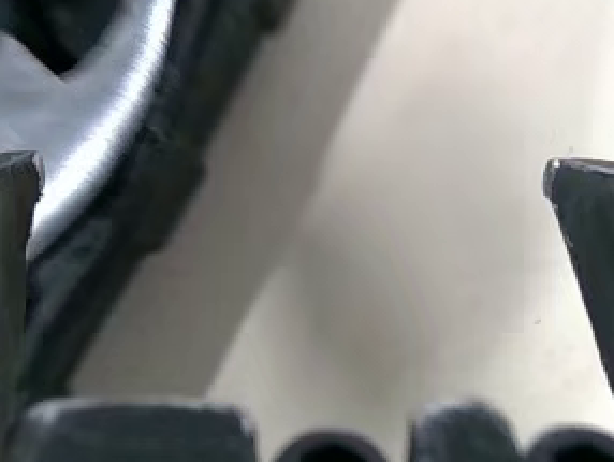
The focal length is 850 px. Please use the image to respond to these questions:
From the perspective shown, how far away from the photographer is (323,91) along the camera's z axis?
0.464 ft

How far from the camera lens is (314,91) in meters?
0.142

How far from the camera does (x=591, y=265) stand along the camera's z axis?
0.100 m

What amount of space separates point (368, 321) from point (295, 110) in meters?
0.037

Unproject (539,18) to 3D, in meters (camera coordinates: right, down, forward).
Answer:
(0.037, -0.034, 0.138)

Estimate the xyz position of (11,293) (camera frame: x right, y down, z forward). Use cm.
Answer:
(-3.1, 0.7, 8.9)

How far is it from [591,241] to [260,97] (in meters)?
0.065

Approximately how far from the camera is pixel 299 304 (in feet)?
0.443

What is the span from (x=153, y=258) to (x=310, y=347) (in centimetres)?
3.0

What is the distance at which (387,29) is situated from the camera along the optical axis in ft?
0.464

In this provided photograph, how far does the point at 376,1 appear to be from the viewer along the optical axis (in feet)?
0.469

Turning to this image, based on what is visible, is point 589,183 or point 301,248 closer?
point 589,183

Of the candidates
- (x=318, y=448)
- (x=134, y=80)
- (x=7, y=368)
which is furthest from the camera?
(x=134, y=80)

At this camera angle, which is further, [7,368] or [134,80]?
[134,80]

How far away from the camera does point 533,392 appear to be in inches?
4.95

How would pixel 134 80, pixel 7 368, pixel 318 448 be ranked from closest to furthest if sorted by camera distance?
pixel 318 448, pixel 7 368, pixel 134 80

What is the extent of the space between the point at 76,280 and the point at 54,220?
0.033ft

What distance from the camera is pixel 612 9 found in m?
0.136

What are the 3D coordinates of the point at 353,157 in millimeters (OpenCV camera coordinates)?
(7, -12, 138)

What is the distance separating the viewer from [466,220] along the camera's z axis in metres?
0.132

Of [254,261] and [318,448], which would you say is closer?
[318,448]

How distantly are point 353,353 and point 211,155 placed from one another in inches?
1.61

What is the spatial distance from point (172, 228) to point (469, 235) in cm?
4.8
